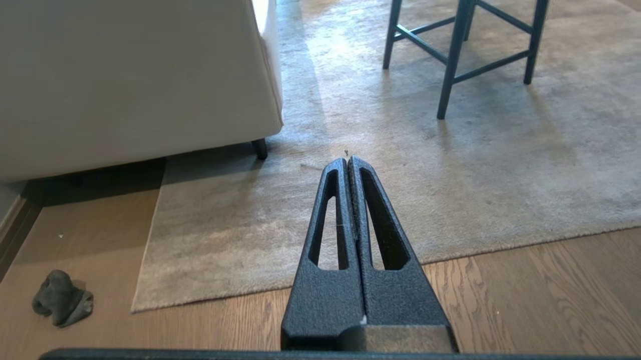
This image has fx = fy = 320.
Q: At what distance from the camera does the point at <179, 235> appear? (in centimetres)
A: 91 centimetres.
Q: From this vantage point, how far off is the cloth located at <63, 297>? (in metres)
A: 0.78 metres.
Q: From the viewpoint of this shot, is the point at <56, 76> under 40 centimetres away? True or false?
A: False.
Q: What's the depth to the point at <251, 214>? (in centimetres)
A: 93 centimetres.
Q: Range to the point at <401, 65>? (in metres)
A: 1.32 metres.
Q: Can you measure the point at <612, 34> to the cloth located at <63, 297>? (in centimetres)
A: 206 centimetres.
